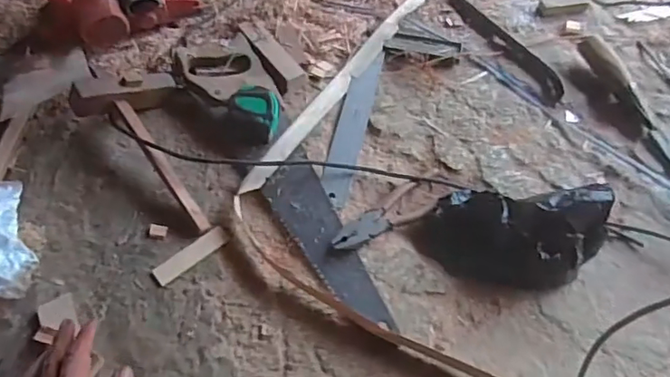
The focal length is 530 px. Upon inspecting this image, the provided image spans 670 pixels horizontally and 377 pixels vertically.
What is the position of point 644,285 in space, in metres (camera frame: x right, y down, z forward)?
(0.358, 0.113, 0.673)

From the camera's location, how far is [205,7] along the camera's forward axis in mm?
870

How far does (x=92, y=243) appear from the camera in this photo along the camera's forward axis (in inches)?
24.88

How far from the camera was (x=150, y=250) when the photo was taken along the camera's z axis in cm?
63.1

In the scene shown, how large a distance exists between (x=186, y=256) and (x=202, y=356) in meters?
0.123

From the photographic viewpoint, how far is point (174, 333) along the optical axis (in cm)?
57.9

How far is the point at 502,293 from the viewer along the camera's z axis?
653mm

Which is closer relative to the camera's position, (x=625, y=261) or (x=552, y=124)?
(x=625, y=261)

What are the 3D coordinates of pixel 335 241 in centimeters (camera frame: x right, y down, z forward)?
(-0.2, 6.3, 64.6)

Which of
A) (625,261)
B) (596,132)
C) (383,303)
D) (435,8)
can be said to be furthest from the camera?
(435,8)

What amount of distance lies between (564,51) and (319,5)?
1.319 ft

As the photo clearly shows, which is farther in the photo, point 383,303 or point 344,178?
point 344,178

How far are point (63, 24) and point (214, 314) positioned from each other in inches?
21.04

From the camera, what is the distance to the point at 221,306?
1.975ft

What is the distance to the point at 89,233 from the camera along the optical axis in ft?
2.100

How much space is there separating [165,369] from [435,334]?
0.965ft

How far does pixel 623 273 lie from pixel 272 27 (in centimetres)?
58.2

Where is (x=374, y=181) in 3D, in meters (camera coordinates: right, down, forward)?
(0.050, -0.010, 0.725)

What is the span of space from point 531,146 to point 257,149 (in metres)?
0.386

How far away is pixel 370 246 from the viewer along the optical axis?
657 millimetres

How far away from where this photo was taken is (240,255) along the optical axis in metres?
0.643

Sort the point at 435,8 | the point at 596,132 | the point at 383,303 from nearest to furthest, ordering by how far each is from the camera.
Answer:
the point at 383,303 < the point at 596,132 < the point at 435,8

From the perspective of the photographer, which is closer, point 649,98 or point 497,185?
point 497,185
